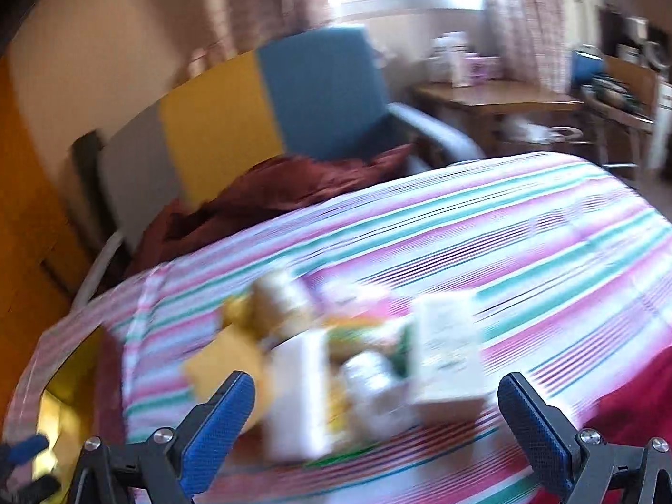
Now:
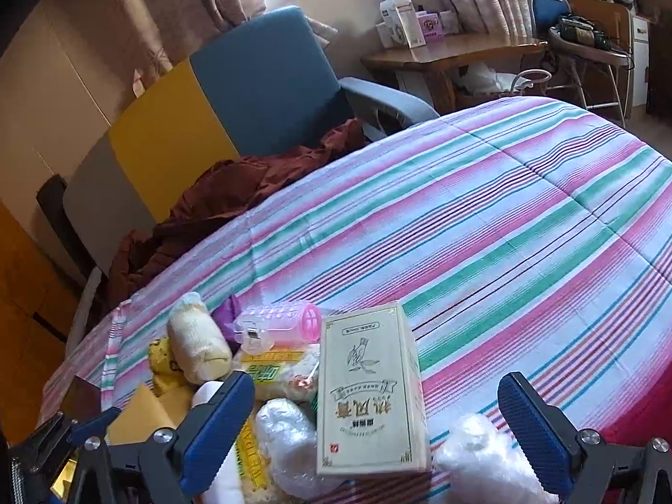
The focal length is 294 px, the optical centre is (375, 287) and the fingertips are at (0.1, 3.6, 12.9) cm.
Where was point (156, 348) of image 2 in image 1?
[237, 302]
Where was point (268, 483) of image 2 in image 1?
[347, 424]
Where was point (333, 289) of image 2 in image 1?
[397, 282]
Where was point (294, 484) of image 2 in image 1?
[380, 420]
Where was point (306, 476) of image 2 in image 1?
[391, 413]
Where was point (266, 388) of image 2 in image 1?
[351, 346]
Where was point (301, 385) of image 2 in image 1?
[384, 346]
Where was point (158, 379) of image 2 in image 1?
[233, 330]
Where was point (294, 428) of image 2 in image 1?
[383, 374]
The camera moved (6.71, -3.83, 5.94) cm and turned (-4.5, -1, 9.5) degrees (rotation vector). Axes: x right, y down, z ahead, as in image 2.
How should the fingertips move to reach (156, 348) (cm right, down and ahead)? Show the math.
In image 1: (237, 302)
Lens distortion: too large to triangulate
Estimated depth ≈ 21.1 cm
Right of the camera ≈ -20.2 cm
Down from the camera ≈ 5.6 cm
Offset = (right, down, depth) − fingertips = (-20.2, 5.6, 21.1) − (0.1, 3.6, 12.9) = (-20.3, 2.0, 8.2) cm
Would closing now pinch that exact spot? no
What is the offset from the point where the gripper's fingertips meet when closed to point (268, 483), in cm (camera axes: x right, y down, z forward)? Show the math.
In image 1: (347, 424)
Lens distortion: too large to triangulate
Estimated depth ≈ 15.4 cm
Right of the camera ≈ -7.1 cm
Down from the camera ≈ 13.0 cm
Offset = (right, down, depth) − fingertips = (-7.1, 13.0, 15.4) − (0.1, 3.6, 12.9) = (-7.2, 9.4, 2.5) cm
Would closing now pinch that exact spot? no
